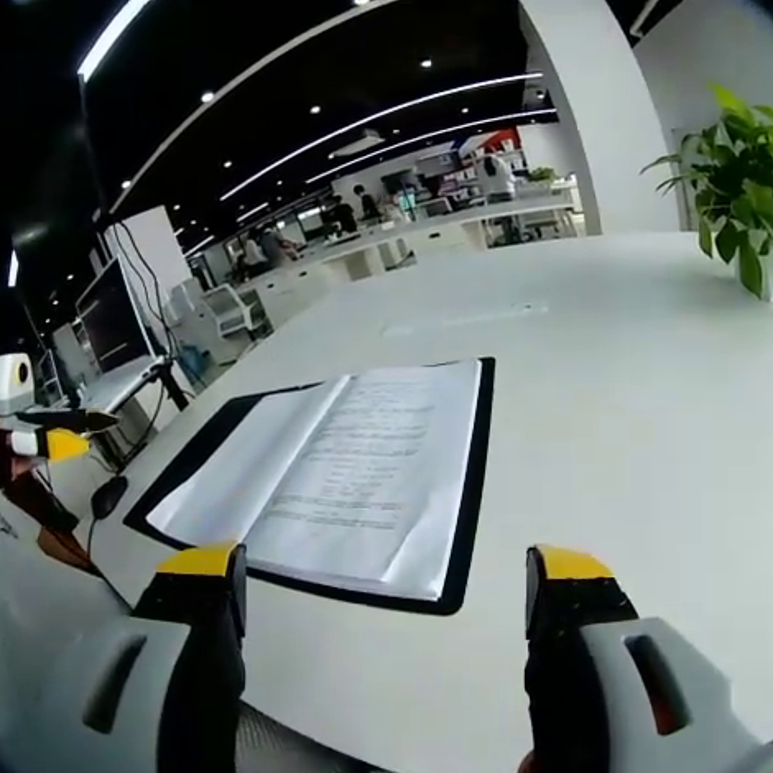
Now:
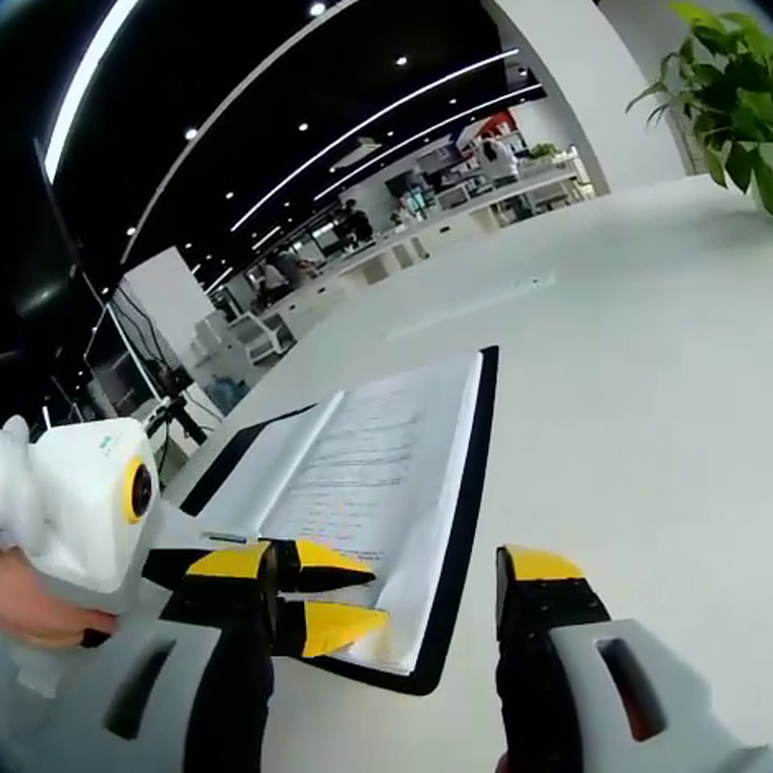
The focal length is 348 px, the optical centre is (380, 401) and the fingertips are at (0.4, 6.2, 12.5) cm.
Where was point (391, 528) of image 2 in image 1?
[411, 488]
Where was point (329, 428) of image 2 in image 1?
[340, 404]
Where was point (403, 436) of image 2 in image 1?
[416, 419]
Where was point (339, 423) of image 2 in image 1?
[350, 401]
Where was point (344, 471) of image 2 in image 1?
[361, 441]
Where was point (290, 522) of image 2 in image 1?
[311, 480]
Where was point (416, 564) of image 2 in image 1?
[437, 517]
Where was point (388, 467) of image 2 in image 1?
[404, 442]
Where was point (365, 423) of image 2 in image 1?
[379, 404]
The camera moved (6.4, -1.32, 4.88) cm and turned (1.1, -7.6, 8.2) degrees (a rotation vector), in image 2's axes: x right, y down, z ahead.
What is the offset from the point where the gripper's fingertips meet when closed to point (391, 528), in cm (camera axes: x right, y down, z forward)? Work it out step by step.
Same point in image 1: (411, 488)
Lens distortion: small
Without the rotation = (411, 488) rotated by (-1.1, 7.6, -8.2) degrees = (472, 488)
Shift in x = 472 - 391 = 81 px
Pixels from centre = 472 - 380 = 92 px
Depth = (focal length * move right - pixels from centre * move ahead) / shift = (348 * 6.4 - 92 * 4.88) / 81 = (2227.2 - 448.96) / 81 = 1778.24 / 81 = 22.0 cm
Right of the camera ~ 0.7 cm
Down from the camera ~ 8.4 cm
From the fingertips = (right, down, depth) - fingertips = (0.7, 8.4, 22.0) - (0.4, 6.2, 12.5) = (0.3, 2.2, 9.5) cm
Would the fingertips close on that exact spot? no
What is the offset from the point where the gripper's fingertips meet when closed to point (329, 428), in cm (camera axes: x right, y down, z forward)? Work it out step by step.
Same point in image 1: (340, 404)
Lens distortion: small
Without the rotation = (340, 404) rotated by (-1.1, 7.6, -8.2) degrees = (387, 413)
Shift in x = 387 - 329 = 58 px
Pixels from centre = 387 - 380 = 7 px
Depth = (focal length * move right - pixels from centre * move ahead) / shift = (348 * 6.4 - 7 * 4.88) / 58 = (2227.2 - 34.16) / 58 = 2193.04 / 58 = 37.8 cm
Right of the camera = (x - centre x) * depth / focal length = (329 - 380) * 37.8 / 348 = -5.5 cm
Down from the camera = (y - centre y) * depth / focal length = (428 - 401) * 37.8 / 348 = 2.9 cm
From the fingertips = (right, down, depth) - fingertips = (-5.5, 2.9, 37.8) - (0.4, 6.2, 12.5) = (-5.9, -3.3, 25.3) cm
Would the fingertips close on that exact spot? no
